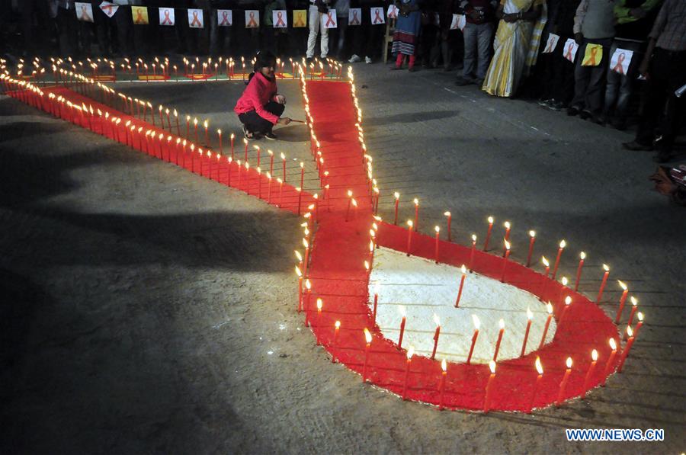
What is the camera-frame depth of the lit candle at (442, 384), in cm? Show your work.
Opposite edges: (444, 359), (441, 409)
Actual size across the view ≈ 25.9 cm
Size in pixels = √((444 - 441)² + (409 - 359)²) = 50 px
Focal length ≈ 580 px
Depth = focal length × actual size / size in pixels = 580 × 25.9 / 50 = 300.4 cm
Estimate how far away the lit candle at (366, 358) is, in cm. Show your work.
Opposite edges: (367, 328), (365, 382)
Actual size across the view ≈ 29.6 cm
Size in pixels = √((367 - 365)² + (382 - 328)²) = 54 px
Depth = focal length × actual size / size in pixels = 580 × 29.6 / 54 = 317.9 cm
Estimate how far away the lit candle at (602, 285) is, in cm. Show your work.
Opposite edges: (606, 264), (598, 303)
Actual size across the view ≈ 27.9 cm
Size in pixels = √((606 - 598)² + (303 - 264)²) = 40 px
Depth = focal length × actual size / size in pixels = 580 × 27.9 / 40 = 404.6 cm
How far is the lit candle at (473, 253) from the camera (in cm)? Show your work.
Opposite edges: (474, 233), (471, 272)
Actual size across the view ≈ 29.0 cm
Size in pixels = √((474 - 471)² + (272 - 233)²) = 39 px
Depth = focal length × actual size / size in pixels = 580 × 29.0 / 39 = 431.3 cm
